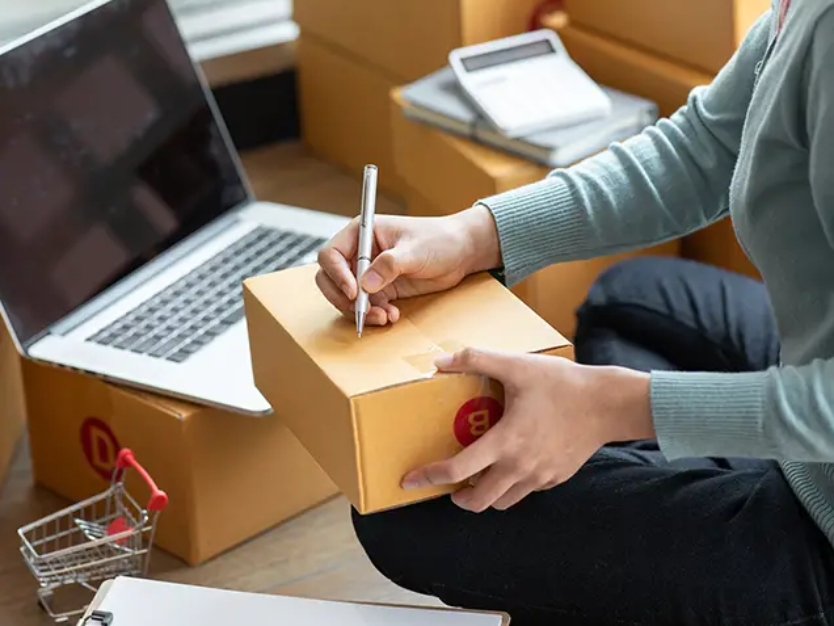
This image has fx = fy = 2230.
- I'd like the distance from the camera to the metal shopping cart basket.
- 1.81 m.
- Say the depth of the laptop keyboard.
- 1.91 m.
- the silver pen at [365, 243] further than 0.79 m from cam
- Yes.
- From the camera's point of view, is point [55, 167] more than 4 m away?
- No.
